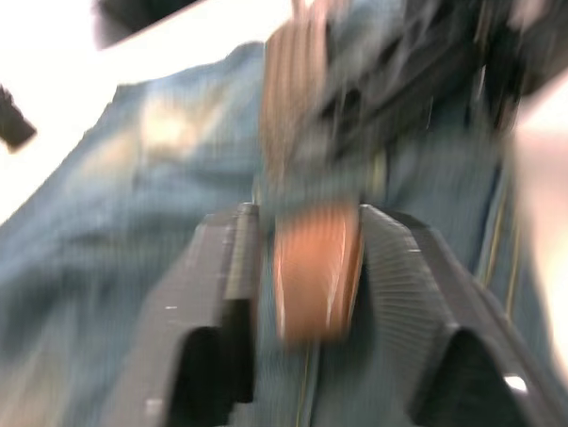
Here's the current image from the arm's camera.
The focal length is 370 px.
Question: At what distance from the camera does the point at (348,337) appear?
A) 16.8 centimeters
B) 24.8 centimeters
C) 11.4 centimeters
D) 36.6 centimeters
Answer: C

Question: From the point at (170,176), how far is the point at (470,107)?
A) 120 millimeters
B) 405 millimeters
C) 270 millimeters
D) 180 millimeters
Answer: D

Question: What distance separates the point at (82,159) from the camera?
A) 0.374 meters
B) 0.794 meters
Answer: A

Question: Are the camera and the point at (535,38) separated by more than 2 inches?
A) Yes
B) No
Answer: A

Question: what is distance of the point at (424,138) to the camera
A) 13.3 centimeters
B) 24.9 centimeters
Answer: A

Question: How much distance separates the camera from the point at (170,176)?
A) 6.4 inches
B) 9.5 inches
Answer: B

